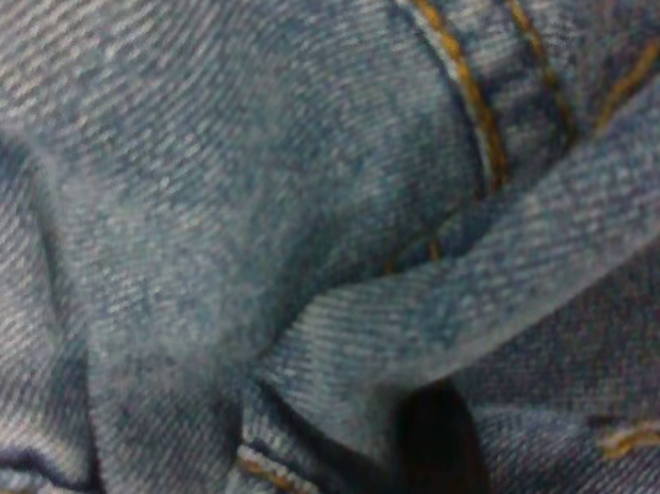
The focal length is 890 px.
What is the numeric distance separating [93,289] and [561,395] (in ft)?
0.206

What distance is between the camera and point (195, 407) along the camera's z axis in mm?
117

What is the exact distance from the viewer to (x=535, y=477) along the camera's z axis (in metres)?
0.120

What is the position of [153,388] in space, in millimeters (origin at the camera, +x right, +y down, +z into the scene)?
(-23, 19, 116)

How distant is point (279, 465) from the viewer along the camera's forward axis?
0.371ft

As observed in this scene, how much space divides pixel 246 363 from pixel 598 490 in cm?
4.9

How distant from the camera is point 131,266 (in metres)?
0.112

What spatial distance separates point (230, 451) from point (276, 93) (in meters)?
0.048

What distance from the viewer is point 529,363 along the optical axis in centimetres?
11.8

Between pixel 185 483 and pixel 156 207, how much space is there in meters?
0.038

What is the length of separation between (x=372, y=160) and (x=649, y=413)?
0.050 meters

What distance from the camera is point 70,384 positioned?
4.65 inches

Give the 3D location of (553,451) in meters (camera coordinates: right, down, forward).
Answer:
(0.030, 0.027, 0.119)

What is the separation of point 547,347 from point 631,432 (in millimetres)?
16

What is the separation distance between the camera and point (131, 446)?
11.7 centimetres

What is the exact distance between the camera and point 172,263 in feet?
0.366

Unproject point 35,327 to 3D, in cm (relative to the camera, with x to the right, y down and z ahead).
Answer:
(-3.8, 1.0, 11.4)

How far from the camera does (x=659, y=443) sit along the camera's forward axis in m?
0.119
